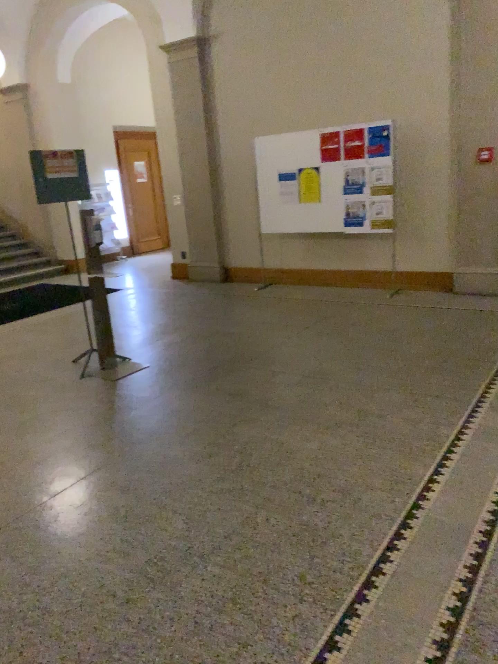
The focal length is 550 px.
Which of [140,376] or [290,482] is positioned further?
[140,376]

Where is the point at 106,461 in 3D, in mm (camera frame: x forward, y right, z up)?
(3150, -806, -780)

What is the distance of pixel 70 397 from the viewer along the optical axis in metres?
4.17

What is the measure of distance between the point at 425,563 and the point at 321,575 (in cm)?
41

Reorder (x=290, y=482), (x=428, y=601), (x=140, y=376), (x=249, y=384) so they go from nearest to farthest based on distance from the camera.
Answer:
(x=428, y=601), (x=290, y=482), (x=249, y=384), (x=140, y=376)

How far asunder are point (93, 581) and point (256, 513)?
76 centimetres

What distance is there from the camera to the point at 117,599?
209 centimetres

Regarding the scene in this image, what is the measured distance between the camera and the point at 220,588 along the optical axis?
2.10 meters

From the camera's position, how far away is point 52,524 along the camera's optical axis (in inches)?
102

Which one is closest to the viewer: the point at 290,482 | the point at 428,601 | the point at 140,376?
the point at 428,601

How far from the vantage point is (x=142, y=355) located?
4.98 meters

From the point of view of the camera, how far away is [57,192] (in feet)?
14.6

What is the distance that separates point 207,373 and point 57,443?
1364mm

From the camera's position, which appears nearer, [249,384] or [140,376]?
[249,384]

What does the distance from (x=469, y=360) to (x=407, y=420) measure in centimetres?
111

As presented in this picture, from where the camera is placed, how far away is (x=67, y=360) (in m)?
4.99

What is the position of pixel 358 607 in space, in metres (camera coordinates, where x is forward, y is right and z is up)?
(1.97, 0.39, -1.00)

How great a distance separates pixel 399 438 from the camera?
3.13m

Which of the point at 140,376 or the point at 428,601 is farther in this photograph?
the point at 140,376

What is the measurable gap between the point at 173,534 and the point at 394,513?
3.23ft

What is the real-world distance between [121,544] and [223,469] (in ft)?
2.38

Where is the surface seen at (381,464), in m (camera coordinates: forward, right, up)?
(2.88, 0.70, -0.73)

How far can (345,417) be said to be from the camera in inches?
136
